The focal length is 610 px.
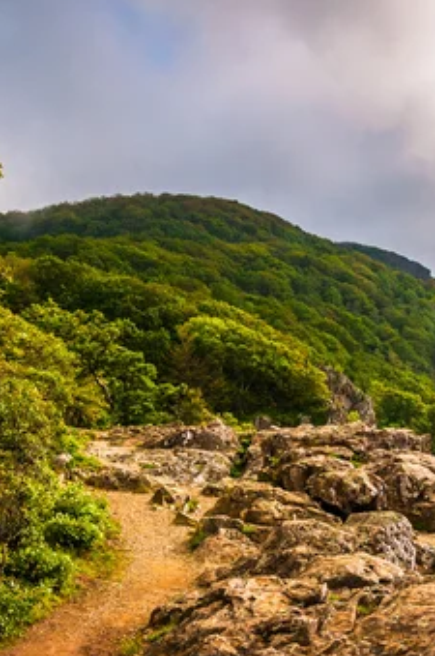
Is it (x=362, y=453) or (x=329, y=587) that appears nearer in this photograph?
(x=329, y=587)

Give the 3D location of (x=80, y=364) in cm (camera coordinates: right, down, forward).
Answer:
(-1347, 373, 5952)

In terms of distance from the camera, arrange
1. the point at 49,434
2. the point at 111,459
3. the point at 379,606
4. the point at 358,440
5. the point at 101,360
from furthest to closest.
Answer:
the point at 101,360
the point at 358,440
the point at 111,459
the point at 49,434
the point at 379,606

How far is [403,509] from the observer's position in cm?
2821

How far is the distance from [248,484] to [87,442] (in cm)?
1540

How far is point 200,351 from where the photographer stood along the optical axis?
79766mm

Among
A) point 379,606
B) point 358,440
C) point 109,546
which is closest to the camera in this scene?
point 379,606

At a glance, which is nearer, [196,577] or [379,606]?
[379,606]

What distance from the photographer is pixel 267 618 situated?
12.2m

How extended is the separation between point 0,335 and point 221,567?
14.8m

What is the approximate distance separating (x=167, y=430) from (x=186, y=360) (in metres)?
34.1

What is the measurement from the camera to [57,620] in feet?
48.2

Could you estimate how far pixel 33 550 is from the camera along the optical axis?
53.2ft

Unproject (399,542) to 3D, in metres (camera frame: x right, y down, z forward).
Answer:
(5.86, 6.94, 19.28)

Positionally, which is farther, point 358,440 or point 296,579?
point 358,440

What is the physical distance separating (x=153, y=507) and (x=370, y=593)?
16.3 m

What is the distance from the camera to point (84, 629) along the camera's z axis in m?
14.5

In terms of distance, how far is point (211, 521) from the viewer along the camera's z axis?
2418 centimetres

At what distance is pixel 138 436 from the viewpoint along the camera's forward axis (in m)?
44.3

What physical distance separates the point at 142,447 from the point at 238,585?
88.2 ft

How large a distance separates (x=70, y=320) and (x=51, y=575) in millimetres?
50390

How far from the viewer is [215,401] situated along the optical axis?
78.7 metres

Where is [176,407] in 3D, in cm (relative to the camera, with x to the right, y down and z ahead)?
(-425, 836, 6302)
